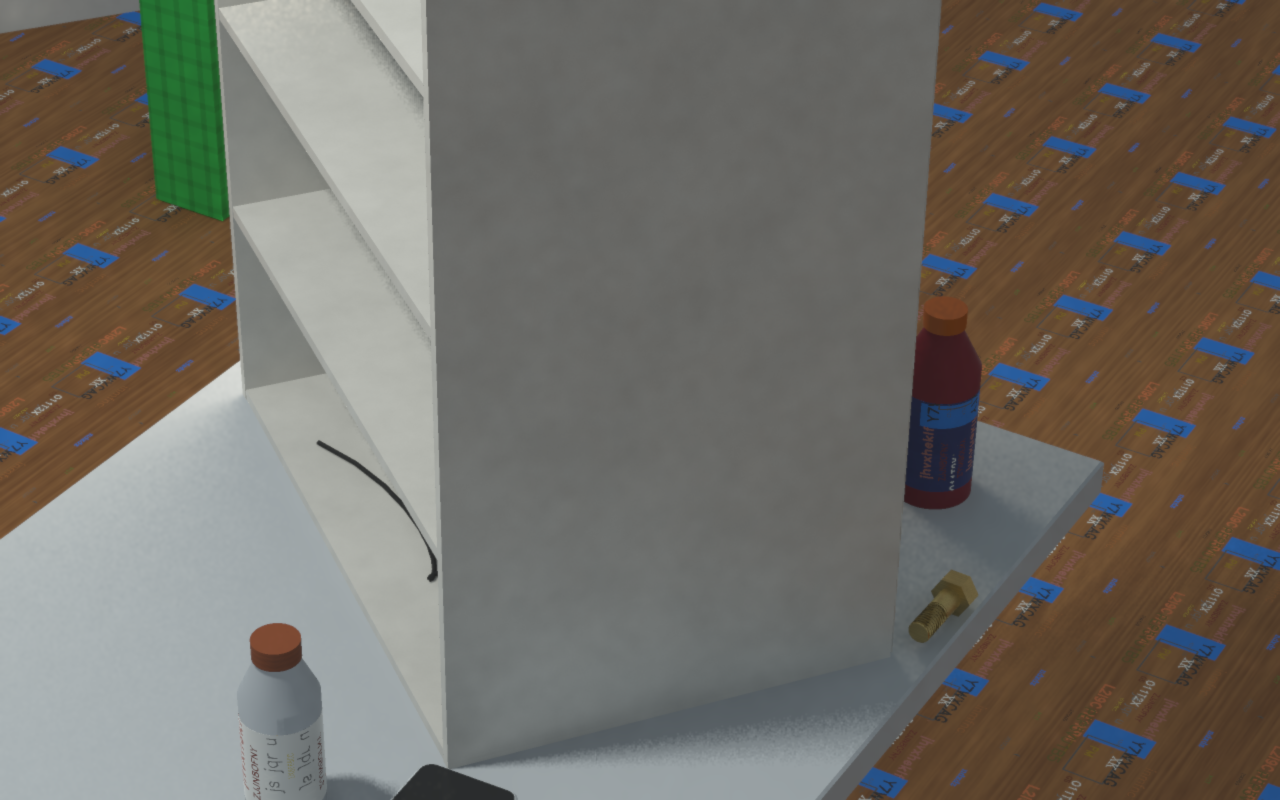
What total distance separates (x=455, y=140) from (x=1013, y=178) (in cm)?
221.8

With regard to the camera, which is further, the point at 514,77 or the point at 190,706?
the point at 190,706

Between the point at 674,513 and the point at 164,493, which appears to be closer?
the point at 674,513

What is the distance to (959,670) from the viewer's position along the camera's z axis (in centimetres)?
292.8

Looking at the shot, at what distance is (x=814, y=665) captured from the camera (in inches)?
75.85

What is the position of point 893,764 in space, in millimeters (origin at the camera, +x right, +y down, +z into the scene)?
(238, 342, 2809)

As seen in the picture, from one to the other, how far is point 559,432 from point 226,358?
1.690m

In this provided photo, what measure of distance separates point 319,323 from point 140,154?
1.865 m

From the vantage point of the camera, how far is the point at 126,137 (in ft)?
12.505

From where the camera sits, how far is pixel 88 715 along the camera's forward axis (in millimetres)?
1889

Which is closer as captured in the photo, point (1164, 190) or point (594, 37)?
point (594, 37)

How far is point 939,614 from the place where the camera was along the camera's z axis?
6.427 ft

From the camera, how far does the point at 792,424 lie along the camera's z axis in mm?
1812

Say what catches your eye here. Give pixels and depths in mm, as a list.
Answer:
- bolt (943, 605): 1965 mm

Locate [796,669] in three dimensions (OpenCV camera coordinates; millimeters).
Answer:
(101, 173, 1922)

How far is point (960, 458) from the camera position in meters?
2.070

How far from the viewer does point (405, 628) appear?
1.954 meters

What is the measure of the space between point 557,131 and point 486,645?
34.6 centimetres
